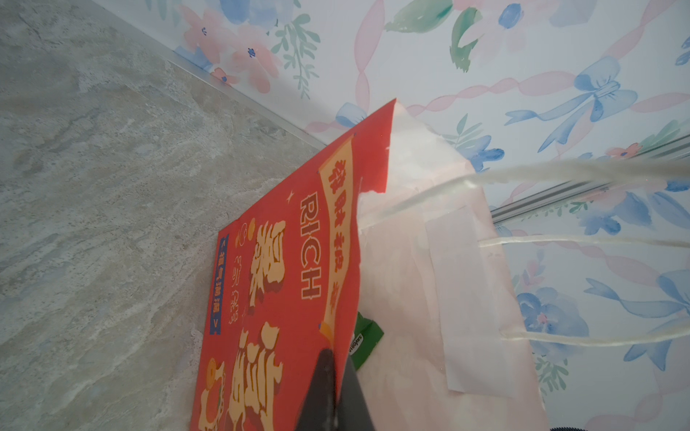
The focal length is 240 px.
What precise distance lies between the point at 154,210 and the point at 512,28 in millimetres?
534

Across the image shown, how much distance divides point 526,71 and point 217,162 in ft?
1.675

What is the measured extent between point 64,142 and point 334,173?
321 mm

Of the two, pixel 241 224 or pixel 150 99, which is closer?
pixel 241 224

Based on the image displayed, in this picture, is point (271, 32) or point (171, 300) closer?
point (171, 300)

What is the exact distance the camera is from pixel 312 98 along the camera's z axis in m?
0.454

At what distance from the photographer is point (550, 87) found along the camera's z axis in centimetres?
44.3

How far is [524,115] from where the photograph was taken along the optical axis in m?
0.489

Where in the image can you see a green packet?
[366,335]

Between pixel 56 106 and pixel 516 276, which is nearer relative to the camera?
pixel 56 106

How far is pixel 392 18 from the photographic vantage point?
35.5 centimetres

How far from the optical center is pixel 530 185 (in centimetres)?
66.6

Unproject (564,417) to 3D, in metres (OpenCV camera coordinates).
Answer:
(0.474, 0.409, 0.529)

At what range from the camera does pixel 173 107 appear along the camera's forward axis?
1.097 ft

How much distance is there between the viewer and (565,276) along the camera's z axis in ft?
2.008

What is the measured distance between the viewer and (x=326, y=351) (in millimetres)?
89

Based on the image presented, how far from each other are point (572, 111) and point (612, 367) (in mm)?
487

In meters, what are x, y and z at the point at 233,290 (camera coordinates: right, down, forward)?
(-0.089, 0.056, 0.190)
